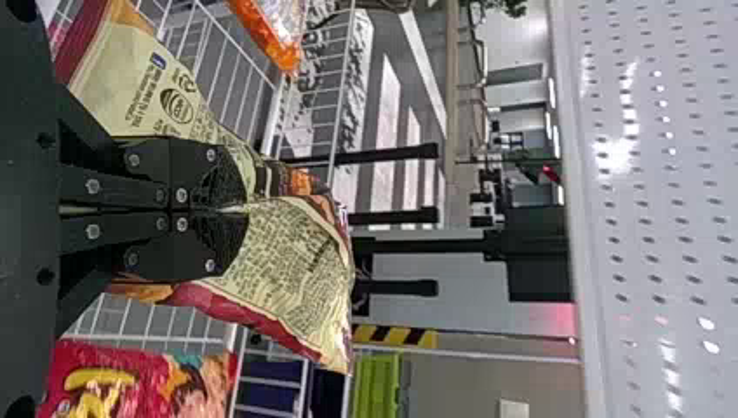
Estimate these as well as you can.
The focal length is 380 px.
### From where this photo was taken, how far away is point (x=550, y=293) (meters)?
Around 1.24m.

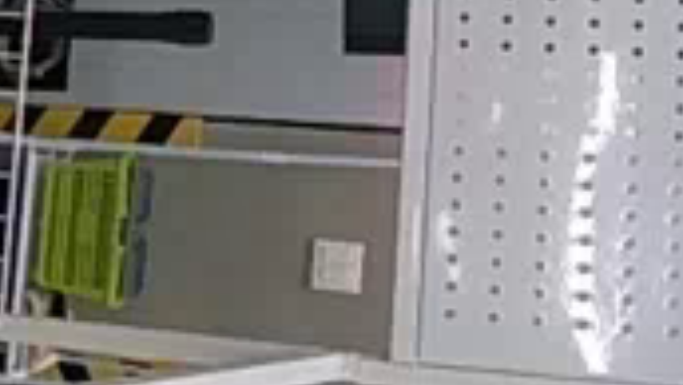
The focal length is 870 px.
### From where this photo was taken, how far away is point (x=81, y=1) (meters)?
Around 2.24m.

